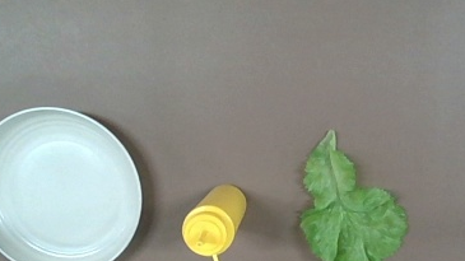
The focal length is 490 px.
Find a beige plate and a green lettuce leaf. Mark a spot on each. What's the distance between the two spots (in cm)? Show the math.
Beige plate: at (55, 190), depth ≈ 58.0 cm
Green lettuce leaf: at (352, 217), depth ≈ 57.2 cm
Gap in the image plane ≈ 35.1 cm
Depth gap = 58.0 - 57.2 = 0.8 cm
Total distance = √(gap in the image plane² + depth gap²) = √(35.1² + 0.8²) = 35.1 cm
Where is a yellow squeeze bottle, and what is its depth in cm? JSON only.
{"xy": [213, 219], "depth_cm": 43.6}
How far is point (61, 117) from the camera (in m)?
0.555
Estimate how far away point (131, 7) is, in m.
0.545
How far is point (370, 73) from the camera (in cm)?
55.7
